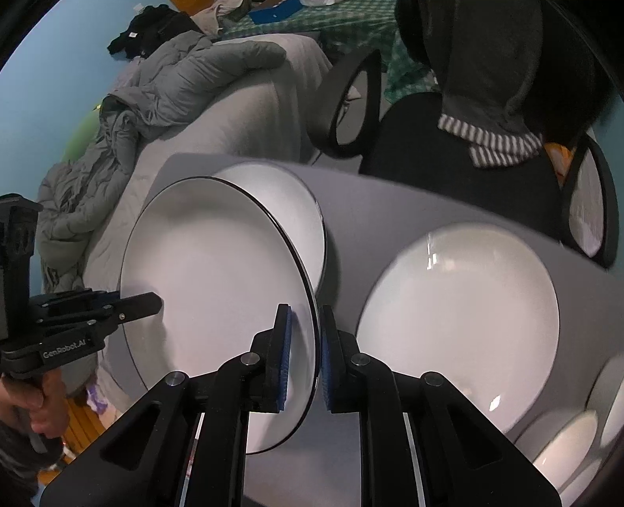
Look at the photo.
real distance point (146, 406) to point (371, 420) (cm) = 6.5
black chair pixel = (449, 146)
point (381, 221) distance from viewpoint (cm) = 19.7
